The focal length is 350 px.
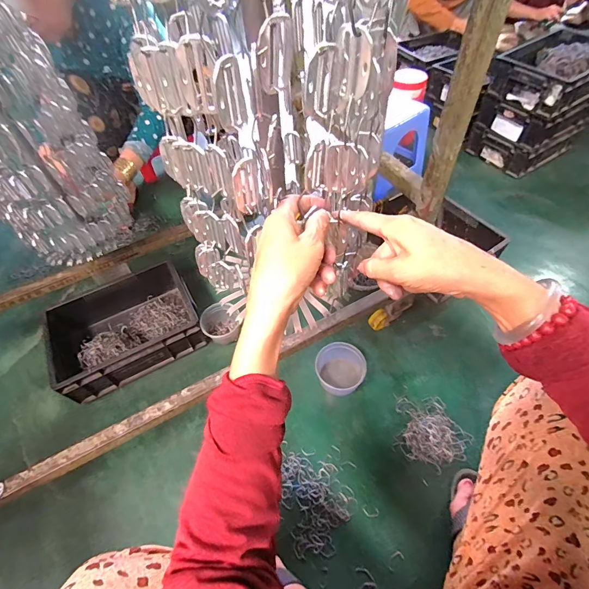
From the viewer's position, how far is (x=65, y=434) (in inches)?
31.64

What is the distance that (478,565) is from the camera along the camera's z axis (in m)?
0.423

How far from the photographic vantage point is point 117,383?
824mm

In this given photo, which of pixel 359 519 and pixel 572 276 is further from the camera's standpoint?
pixel 572 276

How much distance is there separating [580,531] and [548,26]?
230.7cm

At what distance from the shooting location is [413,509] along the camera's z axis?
661mm

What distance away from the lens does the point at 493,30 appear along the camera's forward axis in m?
0.391

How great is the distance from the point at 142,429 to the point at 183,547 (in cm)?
42.8

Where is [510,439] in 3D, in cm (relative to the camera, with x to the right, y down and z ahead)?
(27.1, 18.2, 43.3)

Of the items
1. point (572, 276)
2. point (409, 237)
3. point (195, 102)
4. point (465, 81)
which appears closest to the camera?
point (195, 102)

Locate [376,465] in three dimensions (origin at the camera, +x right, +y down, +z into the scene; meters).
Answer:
(0.169, 0.352, 0.711)

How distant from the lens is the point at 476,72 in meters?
0.426

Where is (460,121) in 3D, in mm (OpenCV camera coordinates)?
(228, -237, 475)

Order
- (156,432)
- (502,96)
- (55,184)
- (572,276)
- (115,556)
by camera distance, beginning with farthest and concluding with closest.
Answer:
(502,96)
(572,276)
(156,432)
(55,184)
(115,556)

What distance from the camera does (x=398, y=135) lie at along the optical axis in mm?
1136

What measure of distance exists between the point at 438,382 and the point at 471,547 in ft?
1.334

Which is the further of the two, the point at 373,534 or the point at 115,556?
the point at 373,534

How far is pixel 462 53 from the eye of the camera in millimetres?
422

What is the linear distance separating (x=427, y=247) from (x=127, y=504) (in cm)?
79.3

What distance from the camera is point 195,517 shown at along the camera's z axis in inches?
10.25

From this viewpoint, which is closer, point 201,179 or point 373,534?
point 201,179

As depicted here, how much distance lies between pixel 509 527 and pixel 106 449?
24.77 inches

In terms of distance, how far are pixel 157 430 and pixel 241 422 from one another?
2.039 feet
